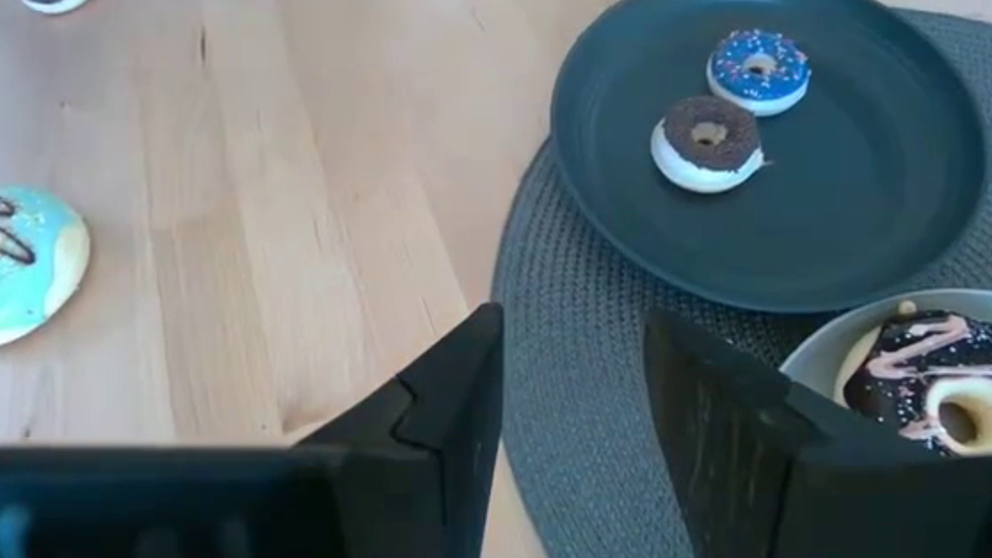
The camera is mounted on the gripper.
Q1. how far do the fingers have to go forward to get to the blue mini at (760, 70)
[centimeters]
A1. roughly 20.7 cm

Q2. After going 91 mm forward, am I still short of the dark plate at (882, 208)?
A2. yes

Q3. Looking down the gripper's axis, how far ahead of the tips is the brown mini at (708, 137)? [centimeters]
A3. roughly 17.8 cm

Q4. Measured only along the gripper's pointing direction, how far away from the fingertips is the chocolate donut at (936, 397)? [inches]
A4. roughly 3.0 in

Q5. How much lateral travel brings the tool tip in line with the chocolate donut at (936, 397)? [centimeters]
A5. right 13.7 cm

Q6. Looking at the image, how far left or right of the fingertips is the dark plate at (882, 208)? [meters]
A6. right 0.154 m

